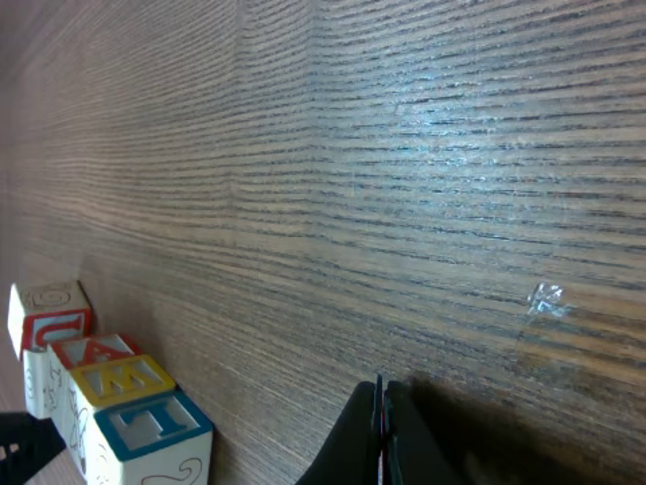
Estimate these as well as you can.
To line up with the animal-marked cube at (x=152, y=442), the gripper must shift left.
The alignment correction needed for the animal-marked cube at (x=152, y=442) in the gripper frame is 2.9 inches left and 1.8 inches down.
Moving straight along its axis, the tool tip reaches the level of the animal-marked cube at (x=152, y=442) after 1.1 inches.
